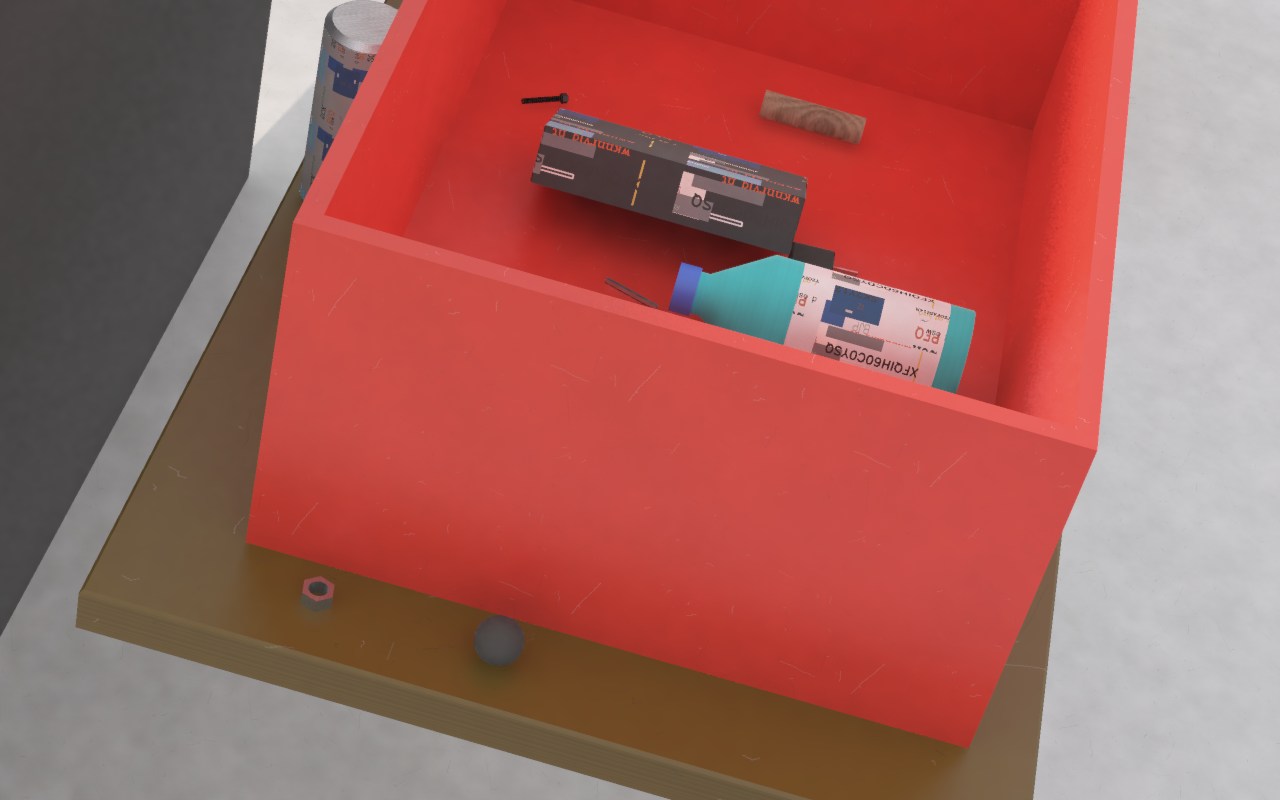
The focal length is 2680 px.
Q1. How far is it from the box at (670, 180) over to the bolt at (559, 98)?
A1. about 0.6 feet

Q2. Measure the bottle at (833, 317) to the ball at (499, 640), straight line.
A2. about 1.0 feet

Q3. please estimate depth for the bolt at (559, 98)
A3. about 5.8 feet

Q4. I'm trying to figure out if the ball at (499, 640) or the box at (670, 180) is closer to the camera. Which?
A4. the ball

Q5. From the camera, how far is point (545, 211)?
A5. about 5.5 feet

